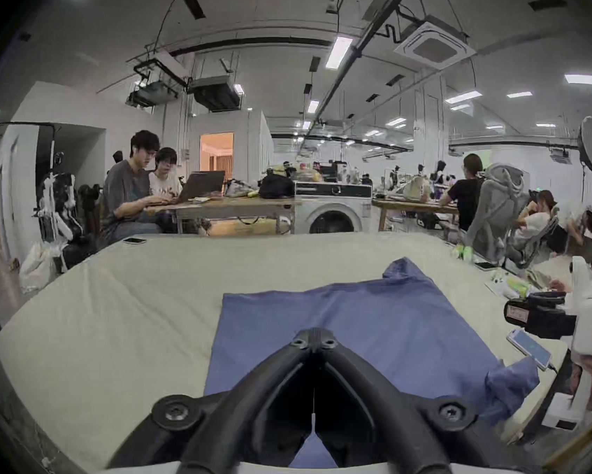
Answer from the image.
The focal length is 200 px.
Work out whether the spot at (210, 247) or the spot at (414, 178) is the more distant one. Reply in plain English. Between the spot at (210, 247) and the spot at (414, 178), the one lying at greater depth is the spot at (414, 178).
camera to the spot at (218, 188) distance pls
Roughly is fine. Reply in plain English. Relative to the camera, the spot at (218, 188) sits at a depth of 1.5 meters.
between the spot at (309, 198) and the spot at (250, 258) which is further from camera
Reply in plain English. Between the spot at (309, 198) and the spot at (250, 258), the more distant from the lens is the spot at (309, 198).
Is it the case that the spot at (161, 260) is closer to the camera than the spot at (419, 206)? Yes.
